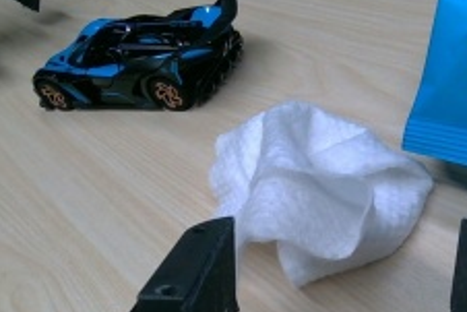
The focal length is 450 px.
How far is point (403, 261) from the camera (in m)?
0.152
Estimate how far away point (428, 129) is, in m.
0.151
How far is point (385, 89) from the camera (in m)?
0.214
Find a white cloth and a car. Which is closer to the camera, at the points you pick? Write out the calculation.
White cloth: pixel (319, 191), depth: about 12.6 cm
Car: pixel (141, 60), depth: about 23.9 cm
Compare the depths: 12.6 < 23.9
Closer to the camera: white cloth
